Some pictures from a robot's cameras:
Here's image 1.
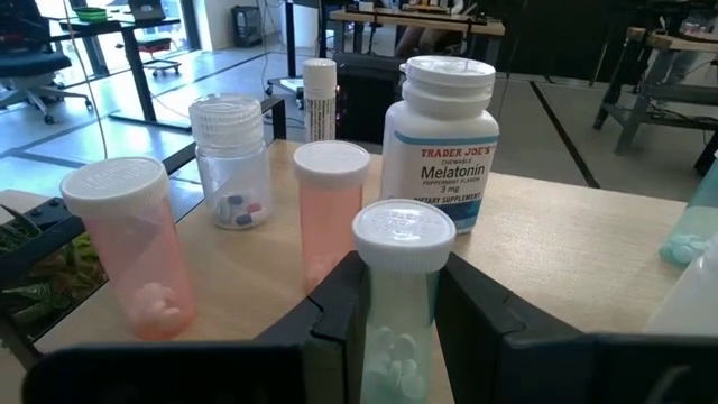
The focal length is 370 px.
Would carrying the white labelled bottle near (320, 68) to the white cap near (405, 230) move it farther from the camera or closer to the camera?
closer

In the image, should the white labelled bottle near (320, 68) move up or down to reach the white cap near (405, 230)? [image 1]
down

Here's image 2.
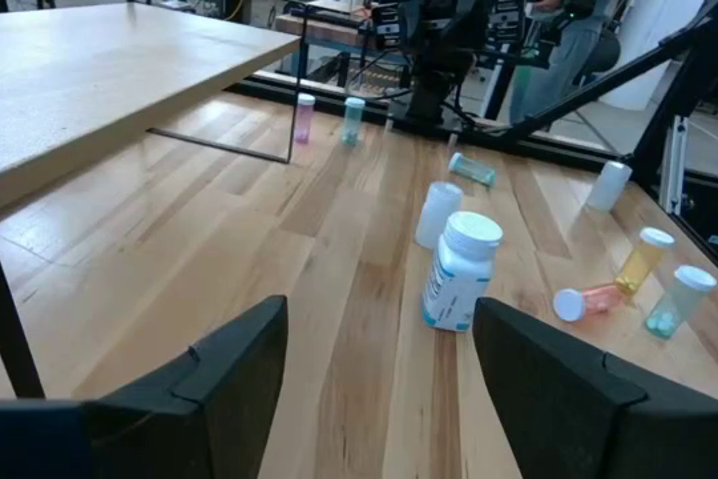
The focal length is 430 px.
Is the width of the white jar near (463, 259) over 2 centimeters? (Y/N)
Y

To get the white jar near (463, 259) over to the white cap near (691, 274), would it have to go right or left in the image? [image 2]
right

